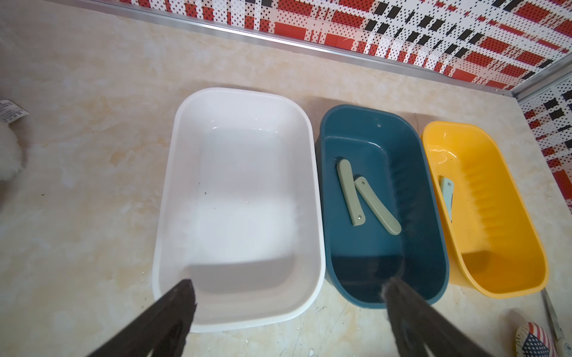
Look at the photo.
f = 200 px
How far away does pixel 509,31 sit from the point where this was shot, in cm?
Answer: 44.5 centimeters
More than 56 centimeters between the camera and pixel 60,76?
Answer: No
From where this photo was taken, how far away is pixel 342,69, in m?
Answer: 0.413 meters
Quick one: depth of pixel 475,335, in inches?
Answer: 11.7 inches
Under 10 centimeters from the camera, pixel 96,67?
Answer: No
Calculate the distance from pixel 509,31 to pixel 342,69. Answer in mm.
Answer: 395 millimeters
